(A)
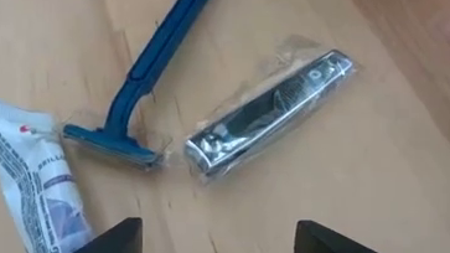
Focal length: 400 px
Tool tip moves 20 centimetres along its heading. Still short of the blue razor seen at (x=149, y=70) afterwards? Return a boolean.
false
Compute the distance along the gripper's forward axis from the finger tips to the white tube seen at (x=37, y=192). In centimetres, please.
2.7 centimetres
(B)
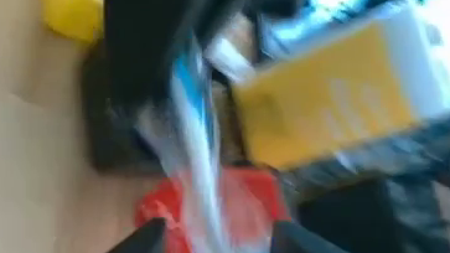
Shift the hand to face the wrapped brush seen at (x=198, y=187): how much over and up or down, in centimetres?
left by 0.8 centimetres, then up by 1.3 centimetres
